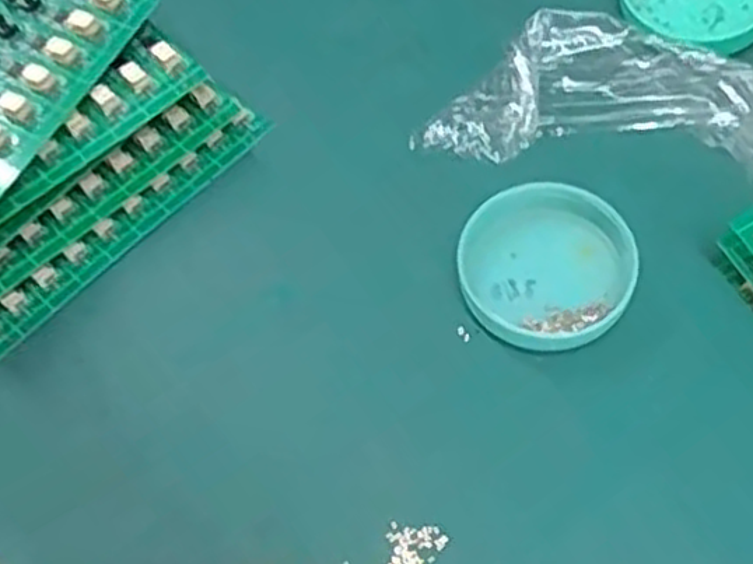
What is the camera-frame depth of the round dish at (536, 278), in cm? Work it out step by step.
Edges: (455, 267), (639, 267)
Physical size parallel to the image plane ~ 6.8 cm
Size in the image = 639 - 455 = 184 px
Focal length ~ 940 px
Depth = focal length * physical size / size in the image = 940 * 6.8 / 184 = 34.7 cm
